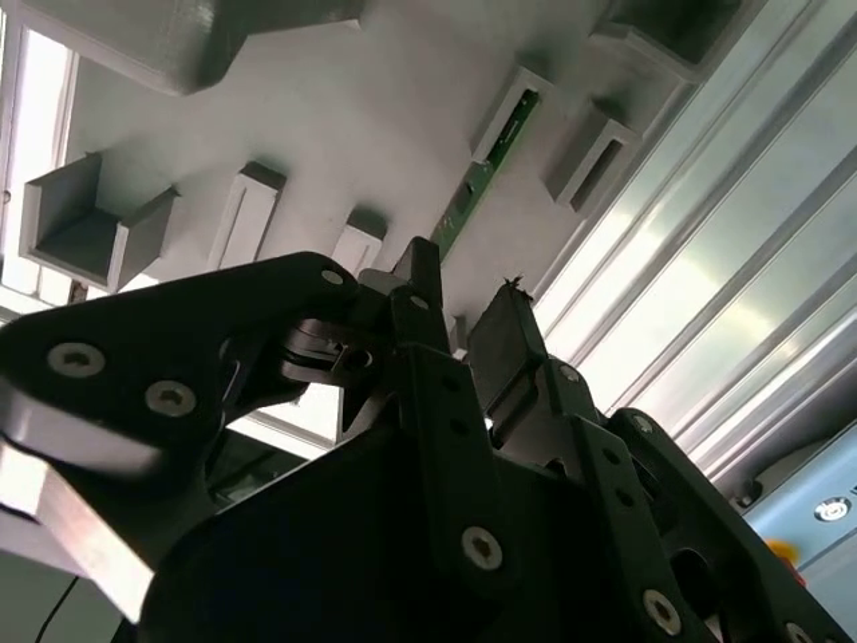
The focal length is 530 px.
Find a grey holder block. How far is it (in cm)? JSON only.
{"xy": [596, 154], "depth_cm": 19.0}
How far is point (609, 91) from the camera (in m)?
0.200
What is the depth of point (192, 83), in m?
0.078
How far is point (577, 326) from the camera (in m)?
0.263
